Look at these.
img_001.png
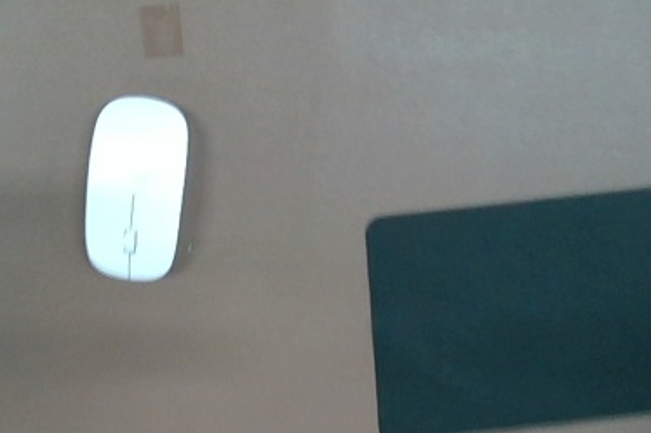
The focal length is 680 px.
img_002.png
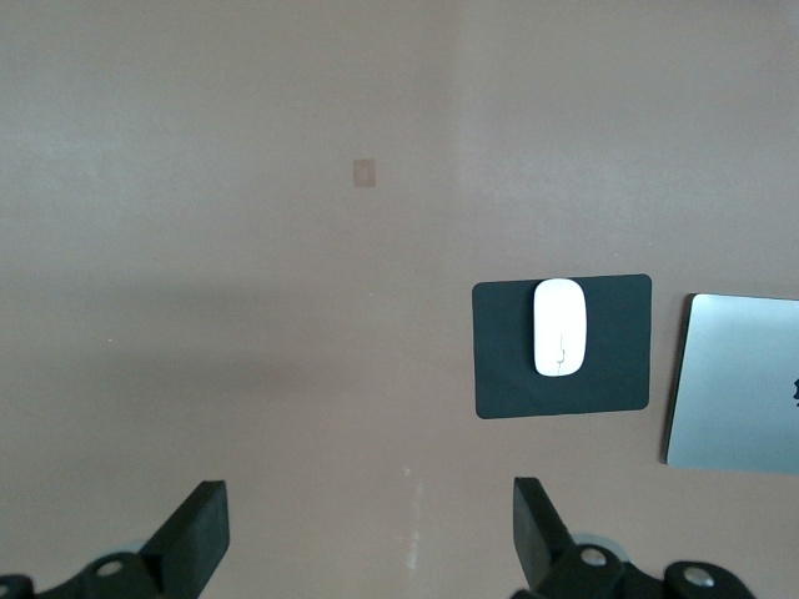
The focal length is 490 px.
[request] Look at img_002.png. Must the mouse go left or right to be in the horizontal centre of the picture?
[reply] left
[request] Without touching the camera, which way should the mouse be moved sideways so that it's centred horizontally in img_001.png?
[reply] right
